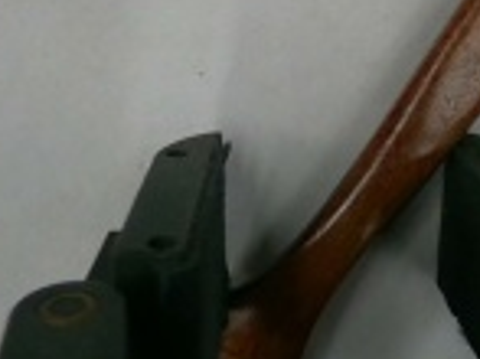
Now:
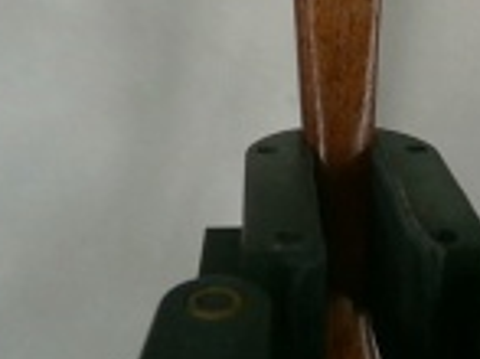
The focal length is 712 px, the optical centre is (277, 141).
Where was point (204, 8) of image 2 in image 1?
out of view
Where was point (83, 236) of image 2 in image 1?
out of view
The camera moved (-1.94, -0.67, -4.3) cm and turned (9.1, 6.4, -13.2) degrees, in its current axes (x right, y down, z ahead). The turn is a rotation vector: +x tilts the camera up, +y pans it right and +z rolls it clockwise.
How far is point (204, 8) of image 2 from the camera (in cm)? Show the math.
Same point in image 1: out of view, so can't triangulate
Estimated depth ≈ 15.3 cm
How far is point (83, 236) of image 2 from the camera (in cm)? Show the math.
Same point in image 1: out of view, so can't triangulate
Estimated depth ≈ 15.0 cm
